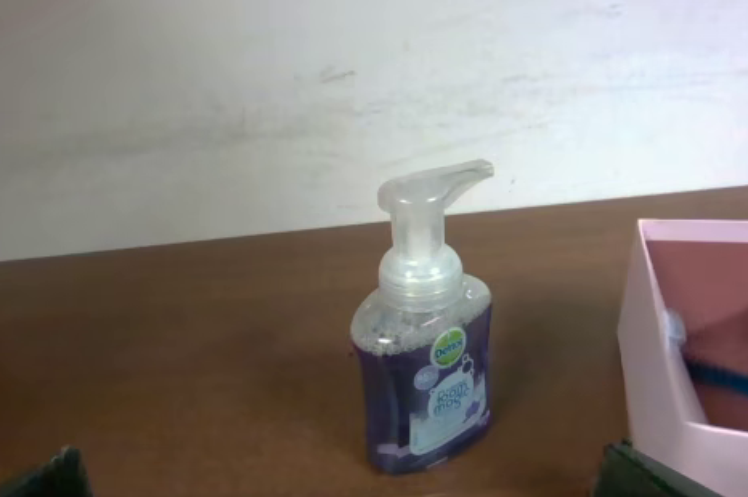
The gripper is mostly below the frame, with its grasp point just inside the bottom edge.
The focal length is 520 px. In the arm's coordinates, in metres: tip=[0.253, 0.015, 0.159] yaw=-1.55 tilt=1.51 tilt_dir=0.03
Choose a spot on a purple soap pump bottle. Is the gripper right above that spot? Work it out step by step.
Purple soap pump bottle: pixel (421, 318)
Going straight down, the gripper lands: below the picture
Offset right in the picture ≈ 0.029 m
Offset up in the picture ≈ 0.149 m
Picture right, in the arm's axes = (cos(yaw), sin(yaw)) = (cos(-1.55), sin(-1.55)) = (0.021, -1.000)
Picture up, in the arm's axes = (-sin(yaw), cos(yaw)) = (1.000, 0.021)
Move = offset right · picture right + offset up · picture up = 0.029 · (0.021, -1.000) + 0.149 · (1.000, 0.021) = (0.150, -0.026) m
Target = tip + move = (0.253, 0.015) + (0.150, -0.026) = (0.403, -0.011) m
Length of the move = √(0.150² + (-0.026)²) = 0.152 m
Lined up (within 0.02 m)? 0.152 ≥ 0.02, so no
